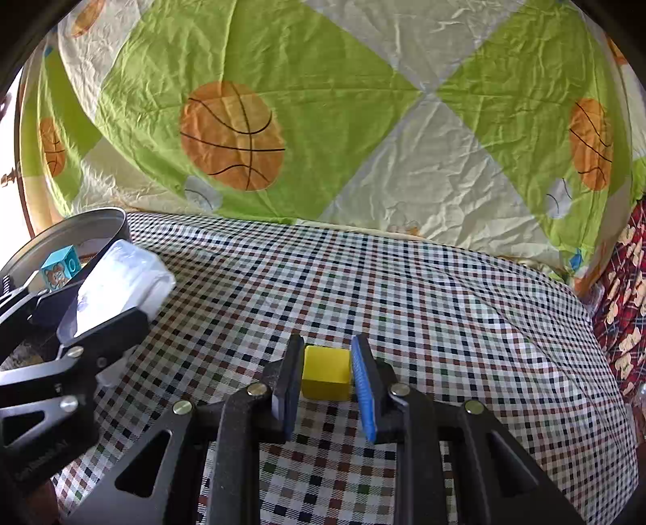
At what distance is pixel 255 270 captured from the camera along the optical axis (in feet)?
0.855

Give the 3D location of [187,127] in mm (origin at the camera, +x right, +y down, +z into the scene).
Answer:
(-188, -204, 254)

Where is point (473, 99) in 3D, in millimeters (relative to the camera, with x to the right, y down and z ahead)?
(179, -216, 201)

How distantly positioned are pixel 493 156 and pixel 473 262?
0.483 ft

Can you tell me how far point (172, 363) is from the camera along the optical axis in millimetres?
156

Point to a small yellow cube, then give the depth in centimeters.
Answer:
(326,374), 13.5 centimeters

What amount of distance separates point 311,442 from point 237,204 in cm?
32.6

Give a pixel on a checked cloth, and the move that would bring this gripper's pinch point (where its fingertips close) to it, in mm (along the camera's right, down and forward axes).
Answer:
(444, 303), offset (126, -9, 114)

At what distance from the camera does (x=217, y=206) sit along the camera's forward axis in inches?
13.94

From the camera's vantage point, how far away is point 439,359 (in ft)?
0.605

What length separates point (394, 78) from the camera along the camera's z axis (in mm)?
207

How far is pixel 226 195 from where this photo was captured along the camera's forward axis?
334mm

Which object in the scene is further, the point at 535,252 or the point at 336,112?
the point at 535,252

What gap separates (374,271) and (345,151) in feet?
0.494

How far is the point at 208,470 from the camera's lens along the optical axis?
0.328 ft

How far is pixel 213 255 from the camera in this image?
0.900ft

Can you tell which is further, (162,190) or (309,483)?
(162,190)

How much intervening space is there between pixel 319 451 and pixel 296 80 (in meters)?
0.346

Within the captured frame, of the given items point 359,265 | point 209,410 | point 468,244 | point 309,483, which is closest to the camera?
point 209,410
